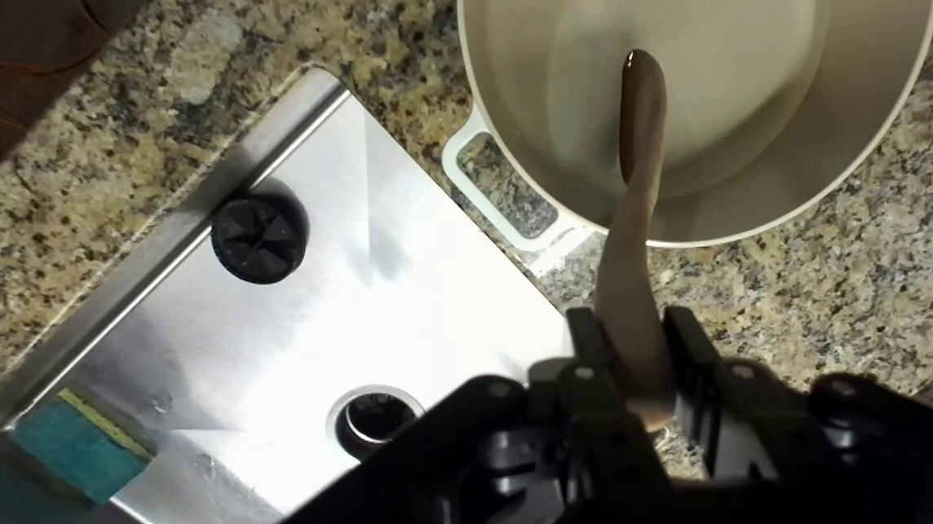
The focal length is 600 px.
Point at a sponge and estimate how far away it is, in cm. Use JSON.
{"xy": [82, 445], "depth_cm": 61.1}
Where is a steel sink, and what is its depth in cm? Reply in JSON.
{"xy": [326, 268], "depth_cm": 59.6}
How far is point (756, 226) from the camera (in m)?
0.338
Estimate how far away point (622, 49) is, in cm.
39.5
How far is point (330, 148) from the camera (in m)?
0.559
